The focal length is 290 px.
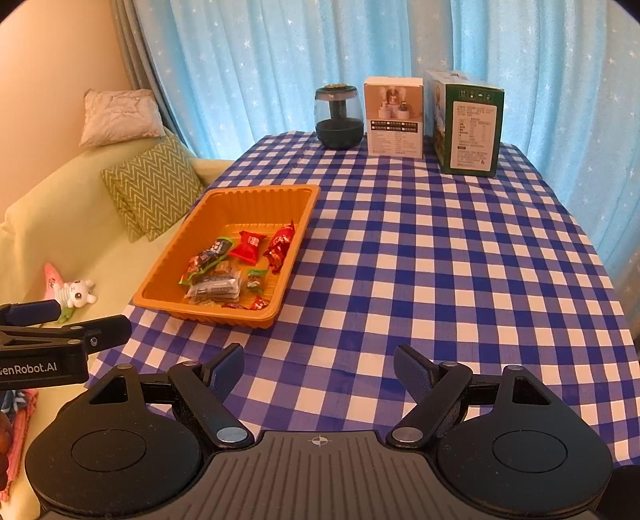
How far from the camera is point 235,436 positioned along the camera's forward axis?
56 millimetres

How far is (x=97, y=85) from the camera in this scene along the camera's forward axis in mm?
1031

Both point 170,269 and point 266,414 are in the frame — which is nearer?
point 266,414

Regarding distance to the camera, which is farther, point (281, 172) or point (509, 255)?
point (281, 172)

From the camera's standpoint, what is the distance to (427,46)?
23.51 inches

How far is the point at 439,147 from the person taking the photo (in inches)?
23.49

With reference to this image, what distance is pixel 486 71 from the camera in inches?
23.99

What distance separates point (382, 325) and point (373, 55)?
882mm

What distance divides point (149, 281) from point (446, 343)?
0.41 meters

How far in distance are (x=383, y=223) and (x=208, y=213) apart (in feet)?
1.03

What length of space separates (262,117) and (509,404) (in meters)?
1.31

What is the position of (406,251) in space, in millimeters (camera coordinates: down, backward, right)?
(-40, -448, 134)

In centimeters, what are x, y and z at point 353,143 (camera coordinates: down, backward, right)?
(-35.2, -73.3, 9.1)

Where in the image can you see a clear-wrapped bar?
(216, 287)

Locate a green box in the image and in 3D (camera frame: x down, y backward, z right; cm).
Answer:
[467, 124], at (-31.1, -49.9, 30.3)

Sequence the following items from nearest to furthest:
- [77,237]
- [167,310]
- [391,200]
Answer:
[167,310]
[391,200]
[77,237]

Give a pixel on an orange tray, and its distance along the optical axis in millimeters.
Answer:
(256, 196), 514 millimeters

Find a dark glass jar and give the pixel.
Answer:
[339,120]

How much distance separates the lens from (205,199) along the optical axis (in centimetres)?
51.0

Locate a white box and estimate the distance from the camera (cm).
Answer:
[393, 118], 61.1 cm

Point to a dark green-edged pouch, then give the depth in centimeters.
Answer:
[208,258], 45.0 centimeters

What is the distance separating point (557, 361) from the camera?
0.904ft

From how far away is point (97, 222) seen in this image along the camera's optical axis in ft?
3.58
